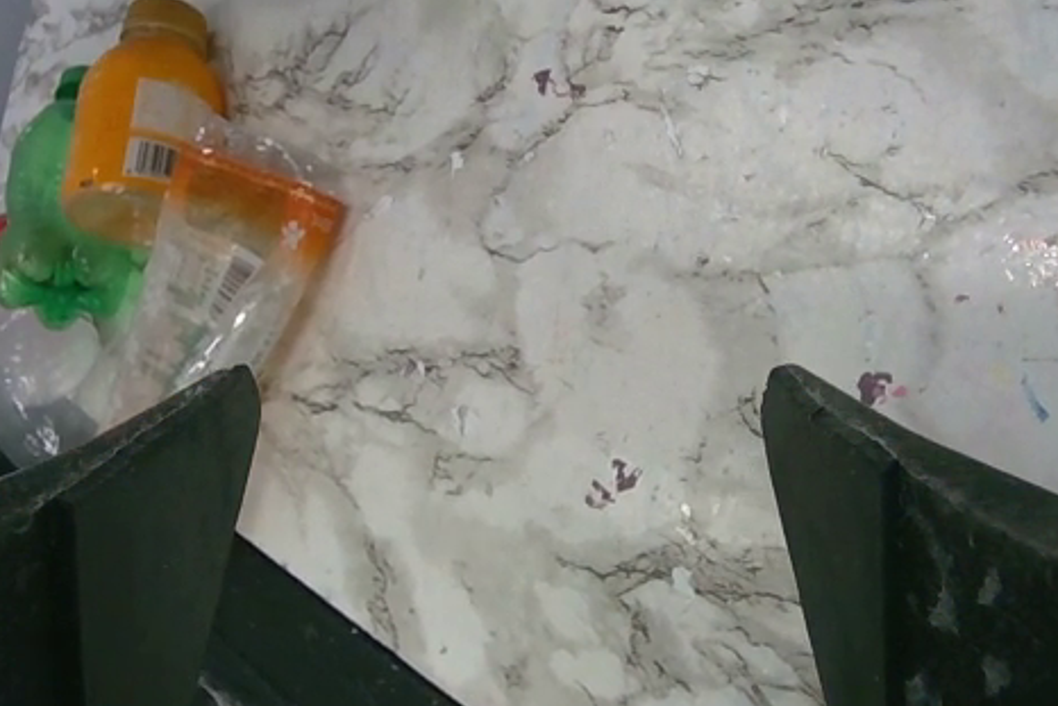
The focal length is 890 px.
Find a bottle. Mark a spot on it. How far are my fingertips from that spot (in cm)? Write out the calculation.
Where the fingertips would meet: pixel (505, 391), depth ~ 14.9 cm
Bottle: pixel (148, 96), depth ~ 39.7 cm
Forward = object depth - fingertip depth = 39.7 - 14.9 = 24.8 cm
Right of the fingertips ~ -17.0 cm
Down from the fingertips ~ -9.9 cm
Straight-line distance = sqrt(forward**2 + right**2 + down**2) = sqrt(24.8**2 + (-17.0)**2 + (-9.9)**2) = 31.7 cm
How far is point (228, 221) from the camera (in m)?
0.366
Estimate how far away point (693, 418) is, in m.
0.253
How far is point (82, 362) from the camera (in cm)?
46.2
